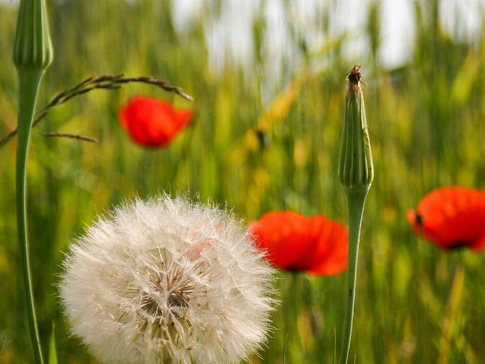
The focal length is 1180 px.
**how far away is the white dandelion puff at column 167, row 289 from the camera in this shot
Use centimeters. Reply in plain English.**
The camera is separated from the white dandelion puff at column 167, row 289 by 54.1cm.

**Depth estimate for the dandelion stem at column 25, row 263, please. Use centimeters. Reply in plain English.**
The dandelion stem at column 25, row 263 lies at roughly 45.6cm from the camera.

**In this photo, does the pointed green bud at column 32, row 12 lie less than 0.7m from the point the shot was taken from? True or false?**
True

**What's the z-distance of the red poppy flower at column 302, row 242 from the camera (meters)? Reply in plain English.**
Along the camera's viewing axis, the red poppy flower at column 302, row 242 is 0.726m out.

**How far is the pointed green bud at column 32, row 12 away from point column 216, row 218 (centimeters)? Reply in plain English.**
Going straight from the pointed green bud at column 32, row 12 to point column 216, row 218 covers 15.4cm.

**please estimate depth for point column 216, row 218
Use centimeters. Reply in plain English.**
The depth of point column 216, row 218 is 56.0cm.

